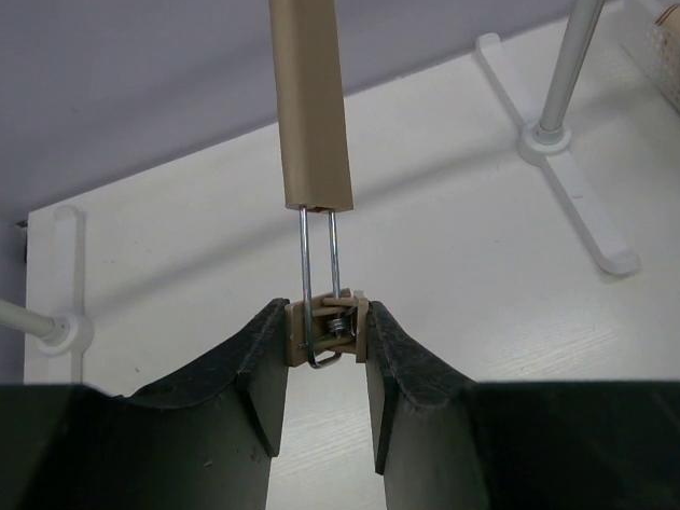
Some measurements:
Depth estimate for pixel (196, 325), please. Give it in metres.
roughly 0.508m
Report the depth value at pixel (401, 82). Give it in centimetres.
roughly 60.0cm
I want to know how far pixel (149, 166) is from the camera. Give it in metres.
roughly 0.622m
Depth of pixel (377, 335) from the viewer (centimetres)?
roughly 10.4cm
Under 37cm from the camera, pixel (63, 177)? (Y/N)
N
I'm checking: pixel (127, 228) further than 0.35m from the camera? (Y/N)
Y
